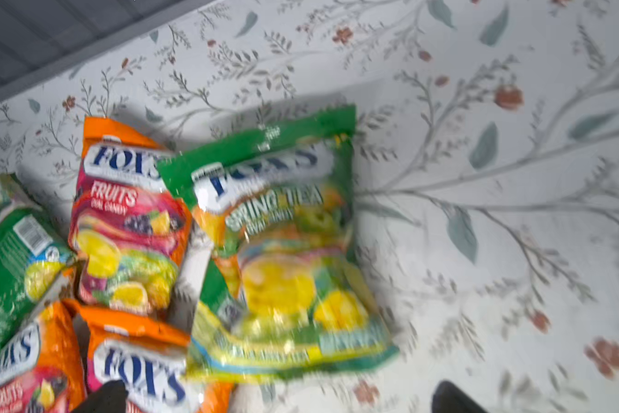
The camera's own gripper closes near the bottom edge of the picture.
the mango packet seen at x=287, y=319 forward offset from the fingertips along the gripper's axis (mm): 69
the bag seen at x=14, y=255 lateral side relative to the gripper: left
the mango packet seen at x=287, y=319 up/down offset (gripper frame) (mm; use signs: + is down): 35
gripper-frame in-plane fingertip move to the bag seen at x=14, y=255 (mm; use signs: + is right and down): (-232, 62)
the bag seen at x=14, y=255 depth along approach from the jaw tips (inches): 6.8
